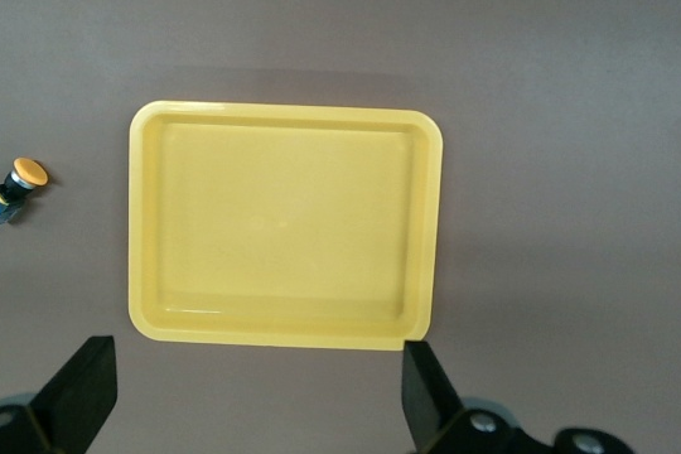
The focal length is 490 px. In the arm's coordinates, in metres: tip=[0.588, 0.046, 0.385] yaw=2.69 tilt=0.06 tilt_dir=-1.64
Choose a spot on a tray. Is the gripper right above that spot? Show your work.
Tray: pixel (284, 221)
Spot straight below the gripper: (291, 204)
Gap right in the picture ≈ -0.009 m
Gap up in the picture ≈ -0.019 m
Picture right, in the arm's axes = (cos(yaw), sin(yaw)) = (cos(2.69), sin(2.69)) = (-0.900, 0.436)
Picture up, in the arm's axes = (-sin(yaw), cos(yaw)) = (-0.436, -0.900)
Move = gap right × picture right + gap up × picture up = -0.009 × (-0.900, 0.436) + (-0.019) × (-0.436, -0.900) = (0.016, 0.013) m
Goal = tip + move = (0.588, 0.046) + (0.016, 0.013) = (0.604, 0.059) m
Distance to move = √(0.016² + 0.013²) = 0.021 m
Lined up (within 0.02 m)? 0.021 ≥ 0.02, so no
